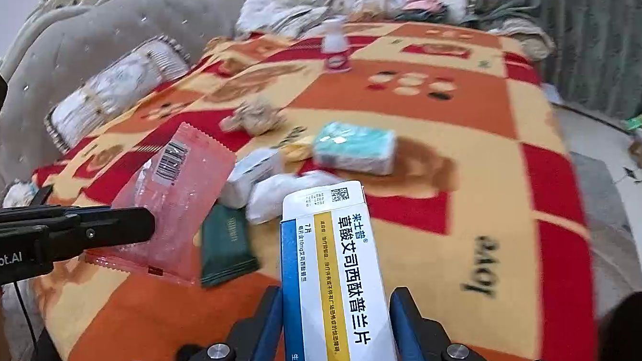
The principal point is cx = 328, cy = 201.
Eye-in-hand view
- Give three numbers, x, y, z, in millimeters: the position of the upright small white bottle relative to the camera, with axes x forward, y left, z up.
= (473, -7, 319)
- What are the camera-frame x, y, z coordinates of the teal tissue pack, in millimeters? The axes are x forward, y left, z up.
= (271, -23, 70)
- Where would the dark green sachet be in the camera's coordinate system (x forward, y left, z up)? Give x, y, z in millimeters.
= (226, 84, -21)
